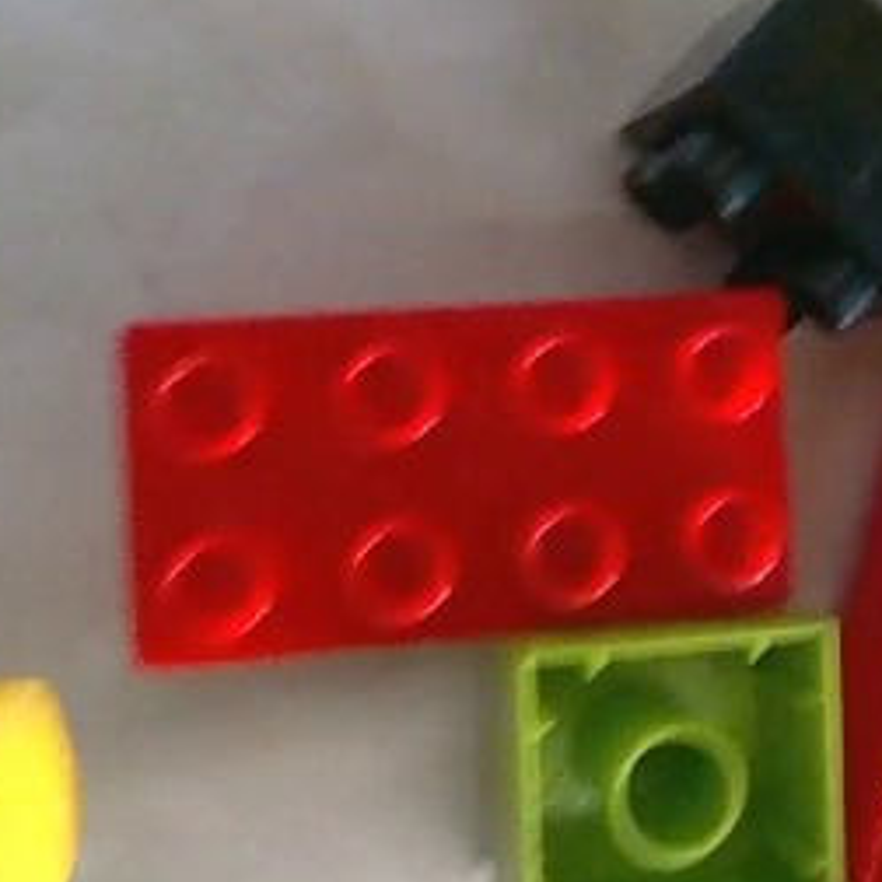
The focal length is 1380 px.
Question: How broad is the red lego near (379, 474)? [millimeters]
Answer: Probably around 30 mm.

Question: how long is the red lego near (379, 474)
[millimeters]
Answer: I make the red lego near (379, 474) about 61 mm.

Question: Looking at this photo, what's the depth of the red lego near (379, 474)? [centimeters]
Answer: Estimated at 12.5 cm.

